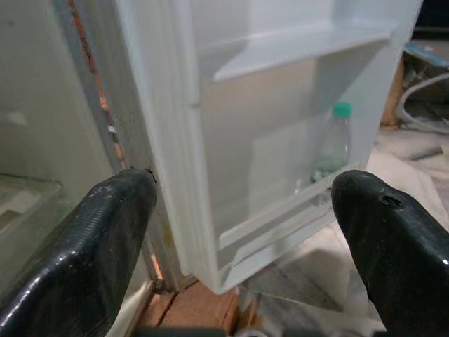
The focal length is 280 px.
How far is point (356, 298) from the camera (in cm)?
74.0
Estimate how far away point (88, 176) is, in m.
0.391
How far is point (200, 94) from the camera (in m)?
0.254
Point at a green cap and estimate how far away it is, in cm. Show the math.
Position in the image: (342, 109)
Edge pixels: (333, 107), (351, 111)
Apparent size = √((351 - 333)² + (111 - 107)²) = 18 px
Real size ≈ 3.1 cm
Distance from the camera = focal length · real size / apparent size = 280 · 3.1 / 18 = 48.2 cm
